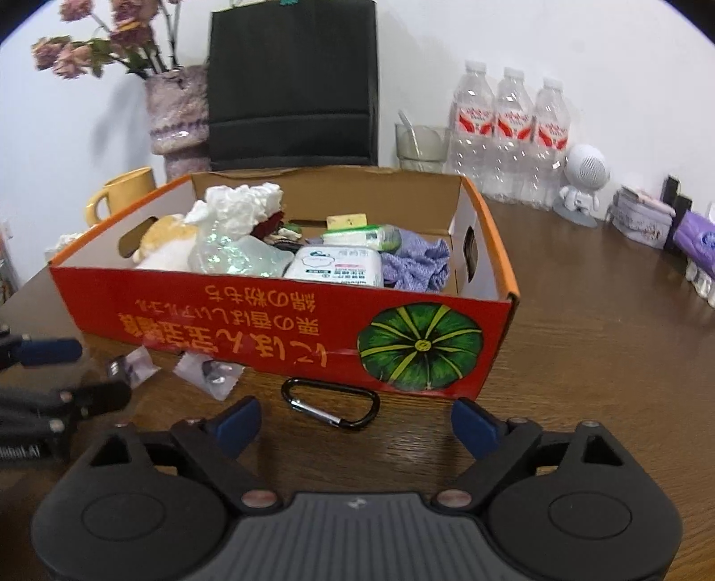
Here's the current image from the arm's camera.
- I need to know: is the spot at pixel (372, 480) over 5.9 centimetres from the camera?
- yes
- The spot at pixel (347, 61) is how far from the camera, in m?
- It's 0.332 metres away.
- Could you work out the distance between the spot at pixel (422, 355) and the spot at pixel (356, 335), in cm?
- roughly 3.3 centimetres
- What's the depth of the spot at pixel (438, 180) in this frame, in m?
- I'd say 0.312 metres.
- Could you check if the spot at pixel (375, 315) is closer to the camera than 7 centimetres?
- no
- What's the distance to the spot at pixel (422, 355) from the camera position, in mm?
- 158 millimetres from the camera.
